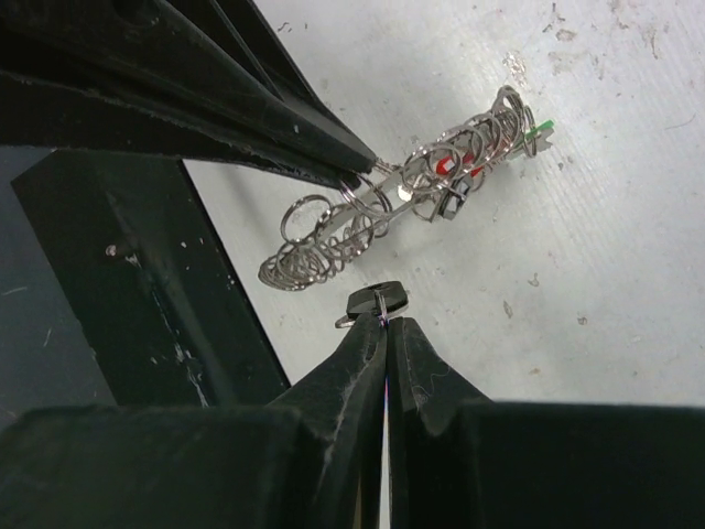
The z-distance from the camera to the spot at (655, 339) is 26.8 centimetres.
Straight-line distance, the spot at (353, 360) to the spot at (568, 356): 22.9 centimetres.
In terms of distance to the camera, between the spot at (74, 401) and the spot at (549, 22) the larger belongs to the spot at (74, 401).
